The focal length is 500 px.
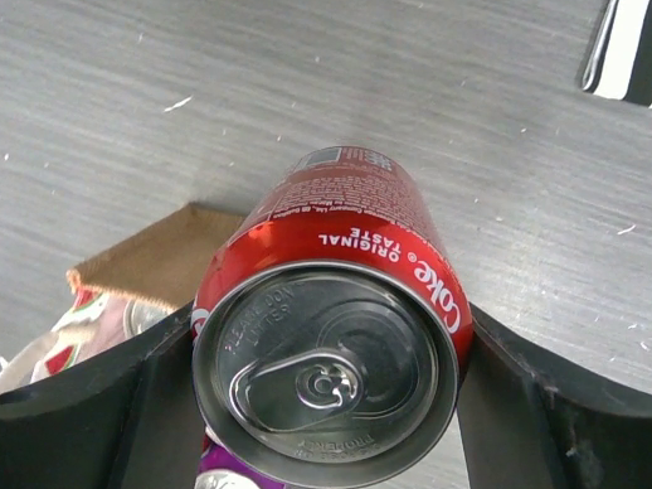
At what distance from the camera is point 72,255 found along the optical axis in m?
0.42

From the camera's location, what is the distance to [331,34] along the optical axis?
351 mm

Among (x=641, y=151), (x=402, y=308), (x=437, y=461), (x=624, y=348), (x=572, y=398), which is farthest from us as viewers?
(x=437, y=461)

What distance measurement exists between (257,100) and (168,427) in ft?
1.01

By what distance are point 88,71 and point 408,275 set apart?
0.38 m

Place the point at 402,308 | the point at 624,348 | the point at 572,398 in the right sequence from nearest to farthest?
1. the point at 572,398
2. the point at 402,308
3. the point at 624,348

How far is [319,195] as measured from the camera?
115 mm

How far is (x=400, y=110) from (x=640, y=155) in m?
0.17

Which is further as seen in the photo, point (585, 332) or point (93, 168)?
point (93, 168)

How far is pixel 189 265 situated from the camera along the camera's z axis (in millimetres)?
290

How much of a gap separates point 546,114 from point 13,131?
1.363ft

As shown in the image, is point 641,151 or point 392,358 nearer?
point 392,358

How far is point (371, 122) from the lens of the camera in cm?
35.8

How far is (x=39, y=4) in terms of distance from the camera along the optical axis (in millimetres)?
383

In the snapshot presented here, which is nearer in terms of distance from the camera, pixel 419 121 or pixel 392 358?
pixel 392 358

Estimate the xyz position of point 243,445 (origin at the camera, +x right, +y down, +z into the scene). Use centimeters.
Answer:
(-1.8, 4.3, 10.7)

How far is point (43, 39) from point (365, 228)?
0.40 m

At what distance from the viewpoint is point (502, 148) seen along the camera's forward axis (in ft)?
1.14

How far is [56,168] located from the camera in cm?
40.9

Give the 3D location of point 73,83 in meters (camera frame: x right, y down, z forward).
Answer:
(-0.198, -0.126, 0.392)

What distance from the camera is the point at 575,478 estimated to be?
6.3 cm

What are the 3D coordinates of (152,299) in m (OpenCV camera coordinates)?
(-0.086, 0.027, 0.247)

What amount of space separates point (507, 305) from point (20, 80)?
1.383ft
